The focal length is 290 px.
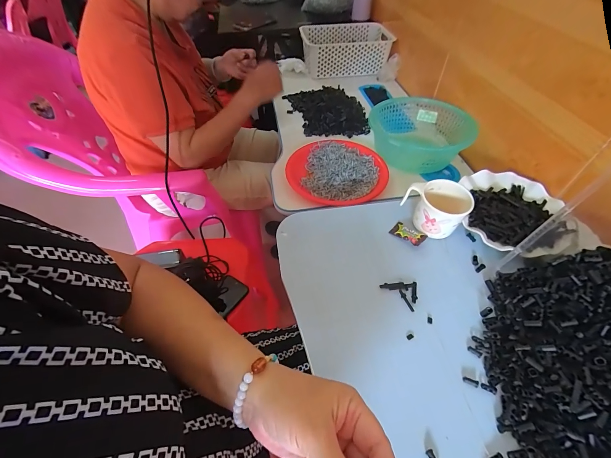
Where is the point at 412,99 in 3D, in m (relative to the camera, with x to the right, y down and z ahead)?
(0.275, -0.332, 0.738)

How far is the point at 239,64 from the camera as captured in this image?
0.850 metres

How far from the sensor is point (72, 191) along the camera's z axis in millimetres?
702

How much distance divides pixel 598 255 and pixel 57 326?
574mm

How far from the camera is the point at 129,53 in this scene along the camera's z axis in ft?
2.295

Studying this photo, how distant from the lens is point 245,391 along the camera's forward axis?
241mm

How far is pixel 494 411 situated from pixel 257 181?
0.799 metres

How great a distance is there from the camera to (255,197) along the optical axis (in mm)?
932

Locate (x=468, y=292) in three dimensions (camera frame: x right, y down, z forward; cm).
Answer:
(23.6, 9.2, 41.9)

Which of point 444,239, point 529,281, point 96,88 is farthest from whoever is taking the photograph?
point 96,88

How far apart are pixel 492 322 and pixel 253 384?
1.078 ft

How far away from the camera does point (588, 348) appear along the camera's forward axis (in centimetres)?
33.6

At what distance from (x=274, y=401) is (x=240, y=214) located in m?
0.841

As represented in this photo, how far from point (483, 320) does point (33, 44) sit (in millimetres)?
1363

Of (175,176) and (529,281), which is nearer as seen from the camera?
(529,281)

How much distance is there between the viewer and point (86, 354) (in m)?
0.184

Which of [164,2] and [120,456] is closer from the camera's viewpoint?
[120,456]

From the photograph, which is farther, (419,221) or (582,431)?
(419,221)

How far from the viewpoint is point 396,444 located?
0.323m

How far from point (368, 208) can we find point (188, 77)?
2.291 ft

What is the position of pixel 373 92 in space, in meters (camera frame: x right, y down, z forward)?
(0.232, -0.469, 0.989)

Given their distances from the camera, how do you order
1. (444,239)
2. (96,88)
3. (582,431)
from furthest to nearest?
(96,88) > (444,239) > (582,431)

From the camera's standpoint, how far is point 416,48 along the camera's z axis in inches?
37.07
